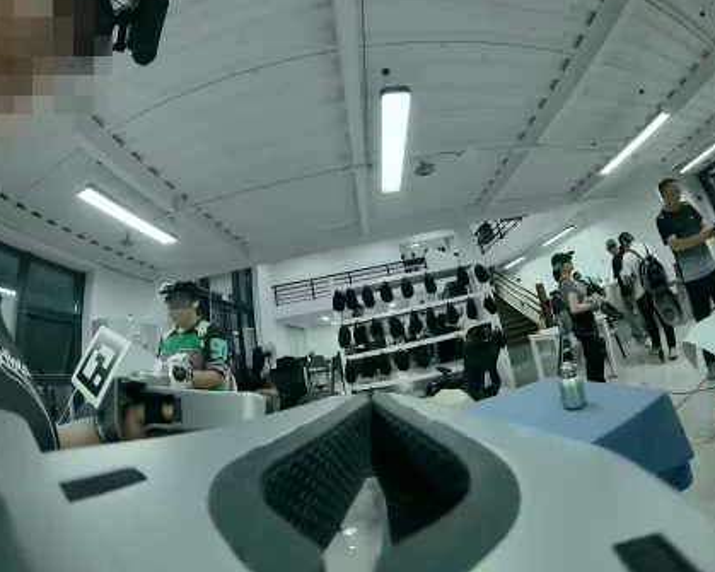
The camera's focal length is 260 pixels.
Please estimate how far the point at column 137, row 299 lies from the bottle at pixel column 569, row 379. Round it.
5.1m
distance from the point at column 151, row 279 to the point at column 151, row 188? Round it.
2.6m
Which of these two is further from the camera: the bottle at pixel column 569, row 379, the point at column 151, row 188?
the point at column 151, row 188
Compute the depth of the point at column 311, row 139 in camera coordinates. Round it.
2.0m
